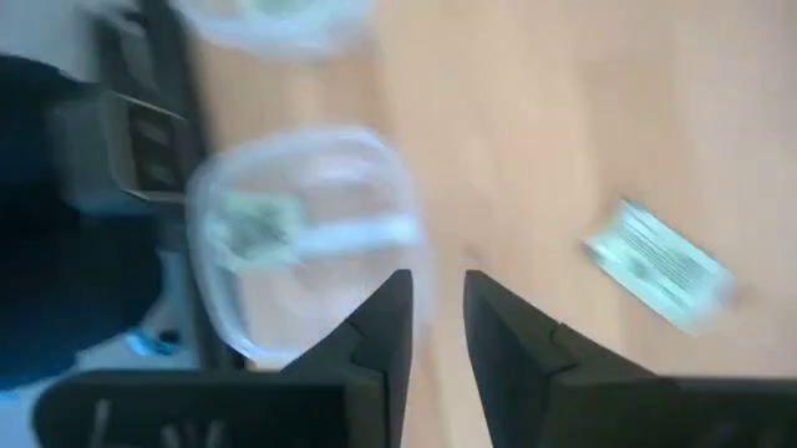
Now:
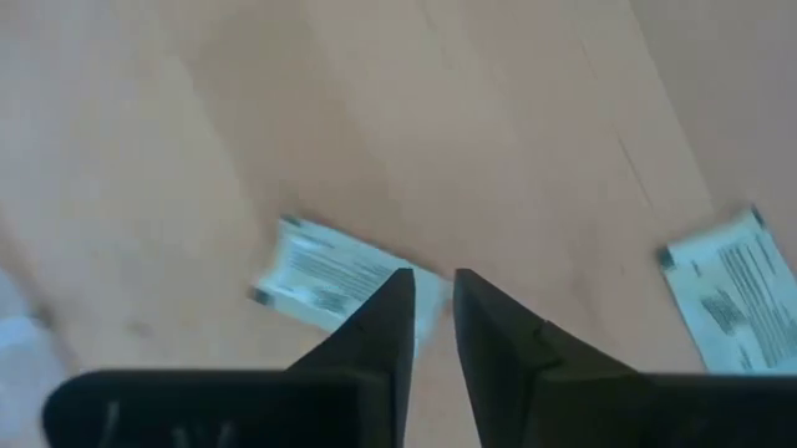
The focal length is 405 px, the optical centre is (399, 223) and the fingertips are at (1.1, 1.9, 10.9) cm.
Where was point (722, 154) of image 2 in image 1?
out of view
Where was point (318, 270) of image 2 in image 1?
[637, 243]
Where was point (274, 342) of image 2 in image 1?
[586, 289]
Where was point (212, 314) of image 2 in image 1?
[542, 256]
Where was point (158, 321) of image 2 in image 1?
[496, 251]
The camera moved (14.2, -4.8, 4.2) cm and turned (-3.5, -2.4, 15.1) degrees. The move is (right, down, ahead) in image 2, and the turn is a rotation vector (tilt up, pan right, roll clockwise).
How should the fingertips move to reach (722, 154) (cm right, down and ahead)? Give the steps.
In image 1: out of view, so can't triangulate
Depth ~ 12.1 cm
Right of the camera ~ 9.8 cm
Down from the camera ~ -2.1 cm
Offset = (right, down, depth) - fingertips = (9.8, -2.1, 12.1) - (1.1, 1.9, 10.9) = (8.7, -4.0, 1.2) cm
Would closing now pinch that exact spot? no
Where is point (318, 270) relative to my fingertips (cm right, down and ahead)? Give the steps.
In image 1: (637, 243)
Lens distortion: small
With the camera's turn undone = (637, 243) rotated by (3.5, 2.4, -15.1) degrees = (655, 152)
Disparity in x = 655 - 318 = 337 px
Pixels from centre = 655 - 399 = 256 px
Depth = (focal length * move right - pixels from centre * move ahead) / disparity = (405 * 14.2 - 256 * 4.2) / 337 = (5751 - 1075.2) / 337 = 4675.8 / 337 = 13.9 cm
Right of the camera = (x - centre x) * depth / focal length = (318 - 399) * 13.9 / 405 = -2.8 cm
Down from the camera = (y - centre y) * depth / focal length = (270 - 223) * 13.9 / 405 = 1.6 cm
Offset = (right, down, depth) - fingertips = (-2.8, 1.6, 13.9) - (1.1, 1.9, 10.9) = (-3.9, -0.3, 3.0) cm
Would closing now pinch that exact spot? no
